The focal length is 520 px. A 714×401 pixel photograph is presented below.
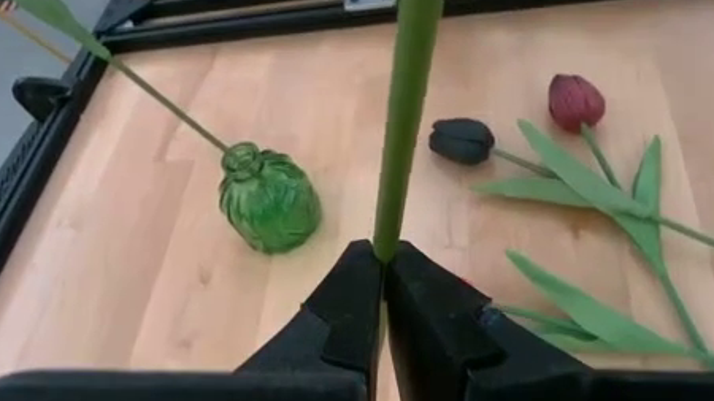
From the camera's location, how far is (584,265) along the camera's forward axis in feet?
1.090

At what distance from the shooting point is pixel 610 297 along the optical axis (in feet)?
1.047

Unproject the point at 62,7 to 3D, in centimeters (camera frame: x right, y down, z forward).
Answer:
(-16.1, -10.6, 26.8)

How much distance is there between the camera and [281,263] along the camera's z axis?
38.1 centimetres

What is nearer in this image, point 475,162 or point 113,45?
point 475,162

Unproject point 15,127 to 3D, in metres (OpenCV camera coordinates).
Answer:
(-1.374, -0.293, 1.981)

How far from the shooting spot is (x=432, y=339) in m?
0.073

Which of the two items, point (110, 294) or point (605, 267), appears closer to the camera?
point (605, 267)

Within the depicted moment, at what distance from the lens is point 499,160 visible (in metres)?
0.387

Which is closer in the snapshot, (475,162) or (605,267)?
(605,267)

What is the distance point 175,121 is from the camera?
1.605ft

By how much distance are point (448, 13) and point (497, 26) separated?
4.8cm

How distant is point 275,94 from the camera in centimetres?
47.8

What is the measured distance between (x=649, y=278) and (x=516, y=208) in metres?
0.090

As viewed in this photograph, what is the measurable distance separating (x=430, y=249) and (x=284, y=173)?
0.114m

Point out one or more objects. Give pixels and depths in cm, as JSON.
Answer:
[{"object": "thin green stem", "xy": [413, 68], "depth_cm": 7.3}, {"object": "green vase", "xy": [268, 198], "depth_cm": 35.1}]

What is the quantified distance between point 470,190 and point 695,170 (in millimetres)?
147

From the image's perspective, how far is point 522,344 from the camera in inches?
2.57
